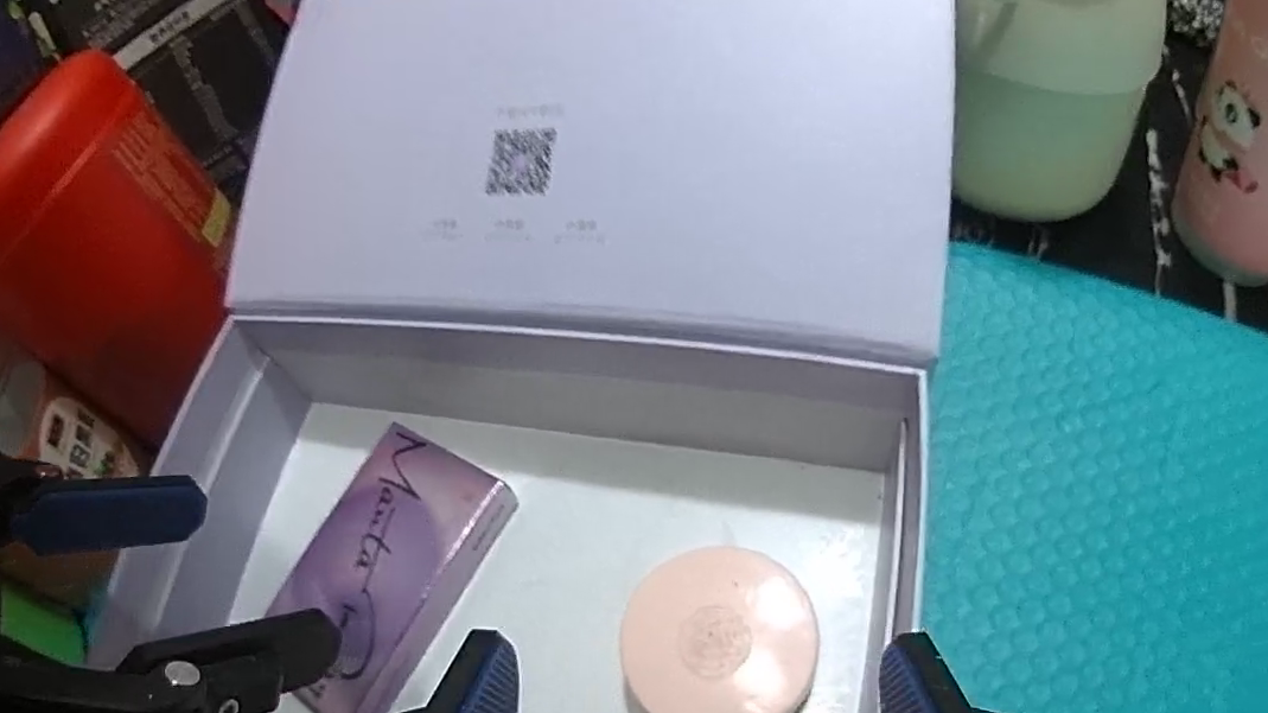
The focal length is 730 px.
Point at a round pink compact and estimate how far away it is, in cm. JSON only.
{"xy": [717, 626], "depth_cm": 17.8}
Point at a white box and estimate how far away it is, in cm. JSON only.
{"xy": [690, 343], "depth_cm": 17.8}
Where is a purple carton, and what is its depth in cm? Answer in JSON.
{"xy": [388, 562], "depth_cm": 20.3}
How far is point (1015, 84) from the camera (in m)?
0.198
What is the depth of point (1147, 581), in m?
0.185
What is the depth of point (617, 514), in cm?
21.9
